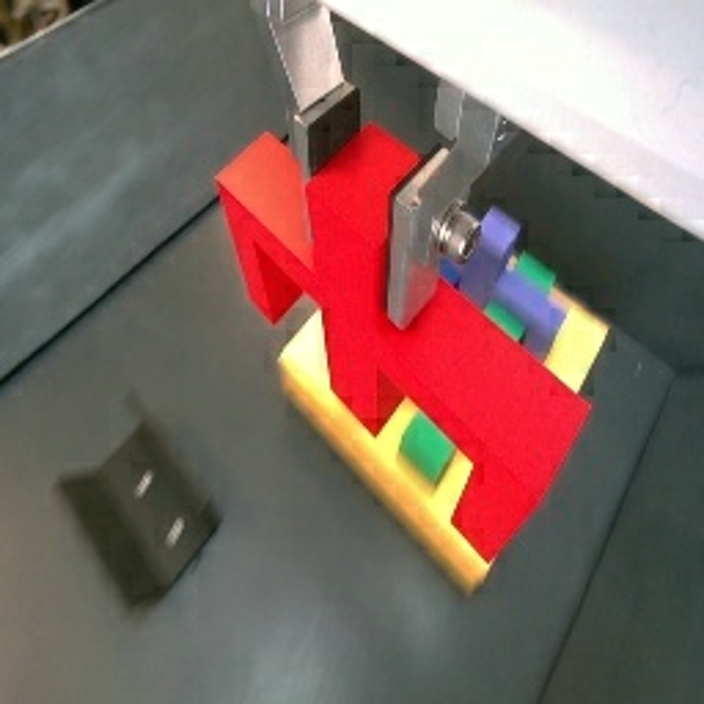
<question>Is the gap between the camera and point x=207, y=105 smaller than 100 cm?</question>
<answer>yep</answer>
<question>camera to point x=479, y=345 distance pls
Use cm.</question>
<answer>approx. 14.1 cm</answer>
<question>Is point x=675, y=279 at a shallower depth than point x=609, y=595?</question>
<answer>nope</answer>
